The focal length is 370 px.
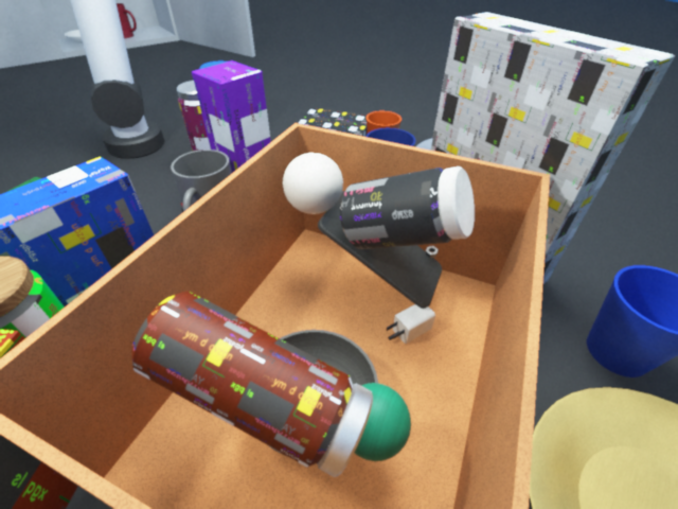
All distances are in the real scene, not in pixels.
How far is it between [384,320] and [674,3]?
8.824ft

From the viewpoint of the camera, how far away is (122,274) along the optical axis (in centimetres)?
28.6

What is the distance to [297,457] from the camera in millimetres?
229

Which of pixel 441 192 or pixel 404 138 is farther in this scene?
pixel 404 138

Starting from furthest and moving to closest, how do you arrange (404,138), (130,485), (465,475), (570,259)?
(404,138)
(570,259)
(130,485)
(465,475)

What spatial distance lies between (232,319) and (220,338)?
19 millimetres

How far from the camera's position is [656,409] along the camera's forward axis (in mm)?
361

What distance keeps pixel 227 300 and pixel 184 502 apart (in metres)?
0.195

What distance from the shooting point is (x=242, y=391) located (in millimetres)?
226

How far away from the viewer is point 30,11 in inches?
43.77

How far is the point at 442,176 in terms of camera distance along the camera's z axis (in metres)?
0.336

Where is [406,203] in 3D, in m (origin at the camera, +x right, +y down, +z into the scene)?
(0.062, -0.047, 0.343)

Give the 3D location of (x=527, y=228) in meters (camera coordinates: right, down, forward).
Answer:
(0.192, -0.026, 0.382)

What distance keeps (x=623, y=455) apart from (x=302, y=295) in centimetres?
36.5

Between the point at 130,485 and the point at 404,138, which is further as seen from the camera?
the point at 404,138

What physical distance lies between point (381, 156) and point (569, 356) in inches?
12.40

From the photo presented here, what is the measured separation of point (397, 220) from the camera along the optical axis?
0.350 meters

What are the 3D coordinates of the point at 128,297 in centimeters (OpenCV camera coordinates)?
(-16.7, 3.4, 29.9)

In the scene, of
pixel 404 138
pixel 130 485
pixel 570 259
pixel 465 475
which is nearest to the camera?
pixel 465 475

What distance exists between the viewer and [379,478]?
0.332m

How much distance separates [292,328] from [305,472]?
15.8cm

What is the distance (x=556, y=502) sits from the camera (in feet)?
1.020

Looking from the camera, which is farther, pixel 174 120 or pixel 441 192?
pixel 174 120
